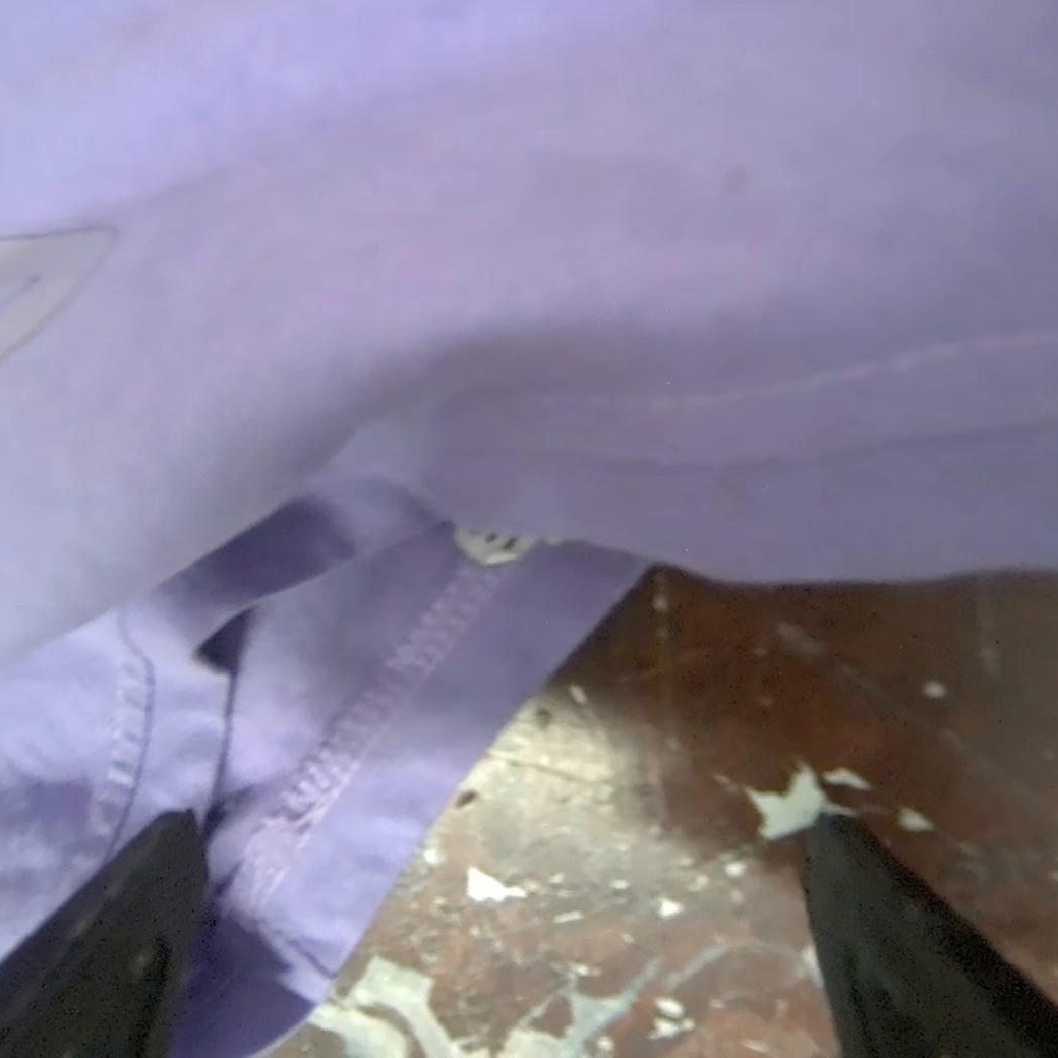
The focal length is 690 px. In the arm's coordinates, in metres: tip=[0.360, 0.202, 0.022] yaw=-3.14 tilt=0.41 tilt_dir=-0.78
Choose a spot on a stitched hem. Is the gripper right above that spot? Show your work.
Stitched hem: at (346, 766)
Going straight down, the gripper lands at: (510, 784)
Offset right in the image ~ -0.026 m
Offset up in the image ~ 0.001 m
Image right, in the arm's axes = (cos(yaw), sin(yaw)) = (cos(-3.14), sin(-3.14)) = (-1.000, -0.002)
Image up, in the arm's axes = (-sin(yaw), cos(yaw)) = (0.002, -1.000)
Move = offset right * image right + offset up * image up = -0.026 * (-1.000, -0.002) + 0.001 * (0.002, -1.000) = (0.026, -0.001) m
New position = tip + move = (0.360, 0.202) + (0.026, -0.001) = (0.386, 0.201) m
Length of the move = sqrt(0.026**2 + (-0.001)**2) = 0.026 m
Lined up (within 0.02 m)? 0.026 >= 0.02, so no
